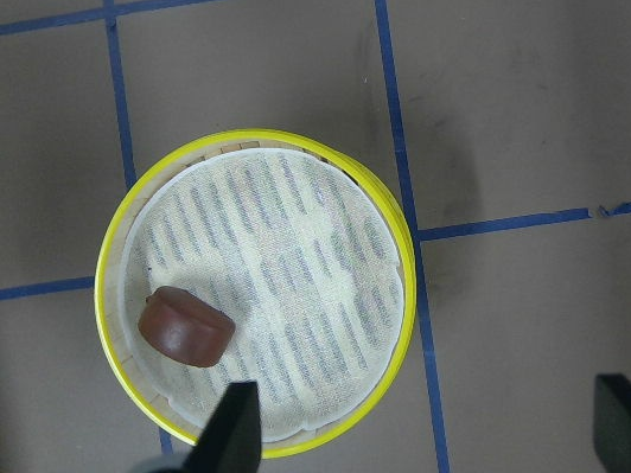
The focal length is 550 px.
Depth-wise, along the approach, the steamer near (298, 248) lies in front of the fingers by 24.2 cm.
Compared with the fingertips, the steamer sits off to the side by 7.4 cm left.
